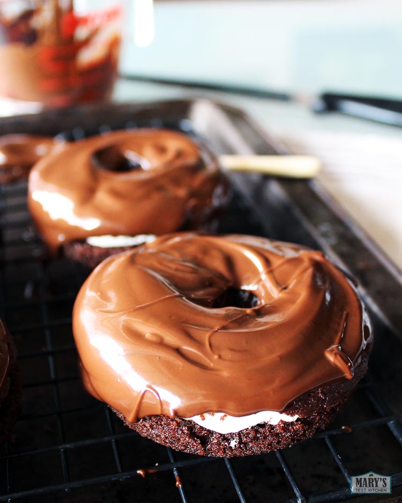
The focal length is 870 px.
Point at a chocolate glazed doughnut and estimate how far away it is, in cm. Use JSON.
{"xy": [221, 342], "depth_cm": 23.6}
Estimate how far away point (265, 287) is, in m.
0.26
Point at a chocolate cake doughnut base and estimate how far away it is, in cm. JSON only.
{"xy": [258, 434], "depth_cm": 24.1}
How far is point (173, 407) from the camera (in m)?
0.23
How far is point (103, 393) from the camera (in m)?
0.24
